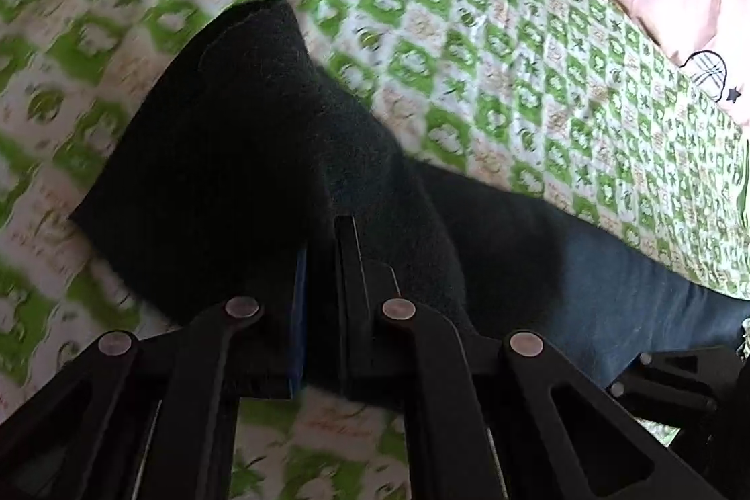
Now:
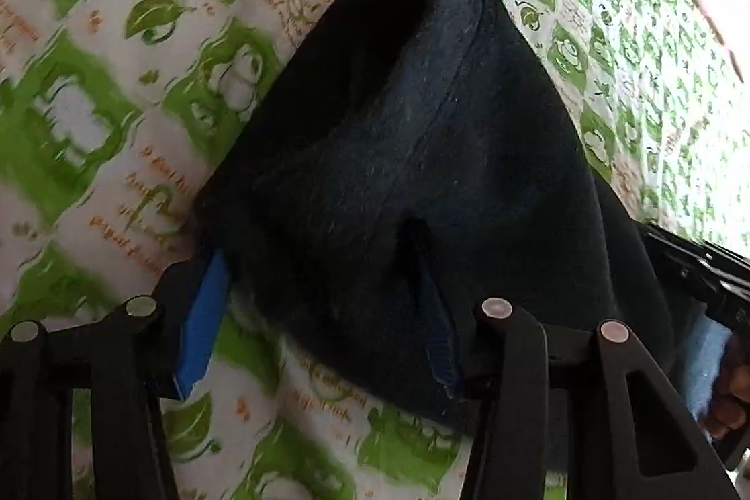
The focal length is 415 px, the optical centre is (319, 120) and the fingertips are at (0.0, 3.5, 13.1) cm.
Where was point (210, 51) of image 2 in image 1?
[83, 120]
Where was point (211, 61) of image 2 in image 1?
[83, 127]
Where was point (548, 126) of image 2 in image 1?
[334, 141]
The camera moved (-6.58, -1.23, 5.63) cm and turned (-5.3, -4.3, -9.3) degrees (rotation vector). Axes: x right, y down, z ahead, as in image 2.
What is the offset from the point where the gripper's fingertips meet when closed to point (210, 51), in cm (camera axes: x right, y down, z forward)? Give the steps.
Match in image 1: (83, 120)
Lens distortion: too large to triangulate
Estimated depth ≈ 13.2 cm
Right of the camera ≈ -3.6 cm
Down from the camera ≈ -2.3 cm
Offset = (right, down, depth) - fingertips = (-3.6, -2.3, 13.2) - (0.0, 3.5, 13.1) = (-3.6, -5.8, 0.1) cm
Between the fingers? no
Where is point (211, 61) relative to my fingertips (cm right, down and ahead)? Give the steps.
Match in image 1: (83, 127)
Lens distortion: too large to triangulate
Estimated depth ≈ 13.1 cm
Right of the camera = (x - centre x) × depth / focal length = (211 - 319) × 13.1 / 415 = -3.4 cm
Down from the camera = (y - centre y) × depth / focal length = (61 - 120) × 13.1 / 415 = -1.9 cm
Offset = (right, down, depth) - fingertips = (-3.4, -1.9, 13.1) - (0.0, 3.5, 13.1) = (-3.4, -5.4, 0.0) cm
Between the fingers? no
